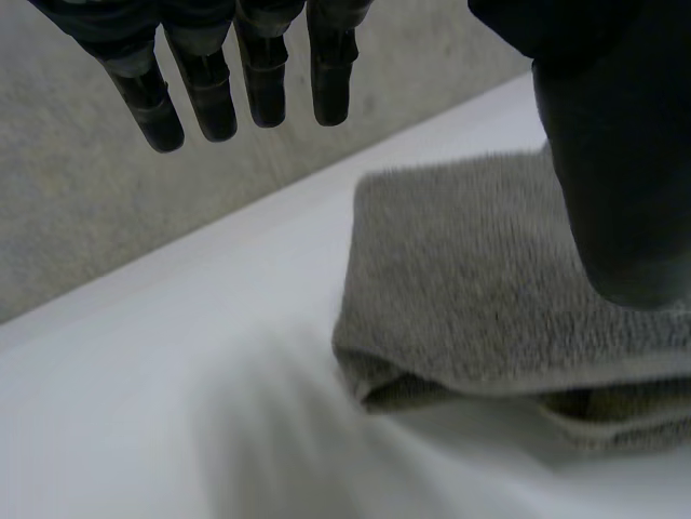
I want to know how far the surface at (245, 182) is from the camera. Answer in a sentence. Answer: The z-distance from the camera to the surface at (245, 182) is 708 millimetres.
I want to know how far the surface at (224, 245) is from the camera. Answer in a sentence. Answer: The z-distance from the camera to the surface at (224, 245) is 570 millimetres.
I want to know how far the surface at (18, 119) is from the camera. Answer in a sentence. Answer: The z-distance from the camera to the surface at (18, 119) is 545 millimetres.
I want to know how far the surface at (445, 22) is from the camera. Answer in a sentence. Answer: The z-distance from the camera to the surface at (445, 22) is 800 millimetres.
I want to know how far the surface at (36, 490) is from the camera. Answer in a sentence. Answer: The z-distance from the camera to the surface at (36, 490) is 276 millimetres.
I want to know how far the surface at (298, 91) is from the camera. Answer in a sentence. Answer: The z-distance from the camera to the surface at (298, 91) is 707 millimetres.
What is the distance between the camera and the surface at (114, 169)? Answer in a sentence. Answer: The depth of the surface at (114, 169) is 613 millimetres.
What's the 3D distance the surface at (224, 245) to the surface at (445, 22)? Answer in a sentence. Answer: distance from the surface at (224, 245) to the surface at (445, 22) is roughly 605 millimetres
